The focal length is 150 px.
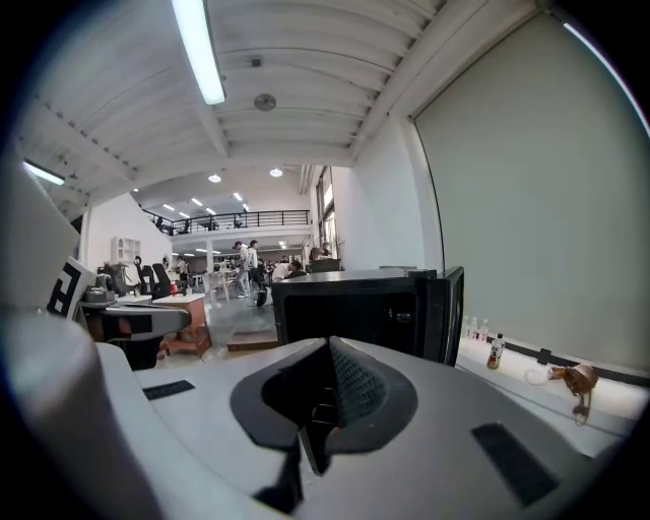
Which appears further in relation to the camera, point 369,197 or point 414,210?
point 369,197

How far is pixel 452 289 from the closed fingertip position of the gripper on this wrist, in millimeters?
306

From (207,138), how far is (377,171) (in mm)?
2573

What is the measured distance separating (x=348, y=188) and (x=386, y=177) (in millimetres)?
1197

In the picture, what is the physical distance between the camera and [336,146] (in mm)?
2287

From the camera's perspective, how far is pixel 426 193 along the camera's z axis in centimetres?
124.0

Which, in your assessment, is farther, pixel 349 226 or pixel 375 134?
pixel 349 226

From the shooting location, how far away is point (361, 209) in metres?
2.372

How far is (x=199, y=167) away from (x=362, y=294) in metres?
2.947

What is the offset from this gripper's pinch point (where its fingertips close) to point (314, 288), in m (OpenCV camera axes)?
(-0.024, 0.017, 0.274)

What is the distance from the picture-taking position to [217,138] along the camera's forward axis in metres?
1.477

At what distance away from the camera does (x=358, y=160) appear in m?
2.290

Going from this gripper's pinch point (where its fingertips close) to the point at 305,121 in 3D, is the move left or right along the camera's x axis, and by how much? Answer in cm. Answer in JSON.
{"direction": "left", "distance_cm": 29.3}

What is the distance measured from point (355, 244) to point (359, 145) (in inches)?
64.23

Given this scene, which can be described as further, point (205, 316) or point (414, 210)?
point (205, 316)

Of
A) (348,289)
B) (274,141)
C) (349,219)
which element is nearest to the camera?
(348,289)

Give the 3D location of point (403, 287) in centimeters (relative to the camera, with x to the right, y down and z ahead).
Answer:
(17.7, 6.1, 32.9)

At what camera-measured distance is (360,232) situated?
96.77 inches

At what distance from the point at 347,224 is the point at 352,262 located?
746 millimetres

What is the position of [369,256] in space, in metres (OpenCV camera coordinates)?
(0.627, -0.071, 2.219)

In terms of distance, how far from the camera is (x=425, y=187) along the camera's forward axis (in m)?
1.242

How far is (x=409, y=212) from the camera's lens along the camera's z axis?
1.361 meters

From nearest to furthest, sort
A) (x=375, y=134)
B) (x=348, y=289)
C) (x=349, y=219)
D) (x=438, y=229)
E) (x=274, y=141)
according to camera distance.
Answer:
1. (x=348, y=289)
2. (x=438, y=229)
3. (x=375, y=134)
4. (x=274, y=141)
5. (x=349, y=219)

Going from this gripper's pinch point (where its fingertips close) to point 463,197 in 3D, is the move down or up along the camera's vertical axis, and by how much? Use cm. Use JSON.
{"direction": "up", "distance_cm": 58.3}

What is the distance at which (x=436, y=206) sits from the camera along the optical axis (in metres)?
1.245

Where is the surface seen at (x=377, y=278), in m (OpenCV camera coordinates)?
(0.117, 0.041, 0.345)

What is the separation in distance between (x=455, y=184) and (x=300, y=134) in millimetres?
2192
